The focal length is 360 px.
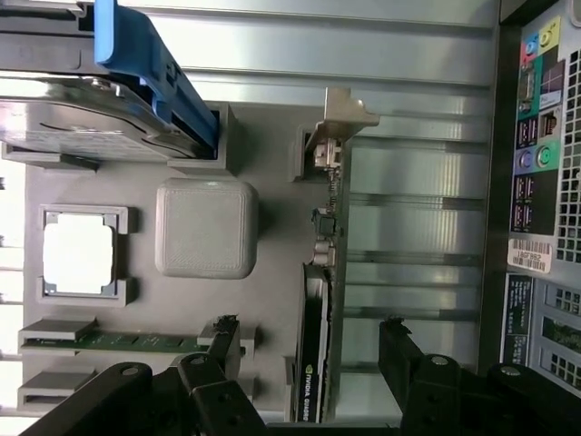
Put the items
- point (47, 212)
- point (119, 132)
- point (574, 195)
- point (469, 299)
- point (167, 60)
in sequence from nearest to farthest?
point (167, 60) → point (119, 132) → point (574, 195) → point (47, 212) → point (469, 299)

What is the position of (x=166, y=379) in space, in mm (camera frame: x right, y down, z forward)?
(-34, 44, 100)

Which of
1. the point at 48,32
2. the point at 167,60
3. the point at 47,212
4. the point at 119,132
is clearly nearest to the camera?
the point at 48,32

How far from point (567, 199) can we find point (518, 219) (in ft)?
0.13

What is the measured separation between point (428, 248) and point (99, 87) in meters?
0.22

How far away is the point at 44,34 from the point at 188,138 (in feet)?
0.25

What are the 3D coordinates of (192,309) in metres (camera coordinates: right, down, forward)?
(-0.066, 0.059, 0.243)

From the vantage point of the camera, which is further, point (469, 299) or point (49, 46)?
point (469, 299)

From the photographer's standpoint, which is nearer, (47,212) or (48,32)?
(48,32)

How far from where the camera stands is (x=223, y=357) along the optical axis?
4.43 inches

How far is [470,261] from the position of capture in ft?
0.82

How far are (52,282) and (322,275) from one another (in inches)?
6.91

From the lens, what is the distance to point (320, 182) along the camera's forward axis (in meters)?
0.24

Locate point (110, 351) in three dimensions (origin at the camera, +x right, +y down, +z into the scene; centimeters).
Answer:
(-10.8, 7.8, 21.4)

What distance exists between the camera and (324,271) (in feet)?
0.57

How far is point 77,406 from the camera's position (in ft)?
0.26

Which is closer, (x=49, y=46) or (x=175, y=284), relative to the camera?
(x=49, y=46)

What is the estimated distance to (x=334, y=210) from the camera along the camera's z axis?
0.17 m

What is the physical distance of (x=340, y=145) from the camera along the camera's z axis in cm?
16.3

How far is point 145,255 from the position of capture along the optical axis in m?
0.24

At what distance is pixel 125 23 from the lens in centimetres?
8.4

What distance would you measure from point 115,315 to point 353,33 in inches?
9.91

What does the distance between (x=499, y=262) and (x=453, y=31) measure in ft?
0.52
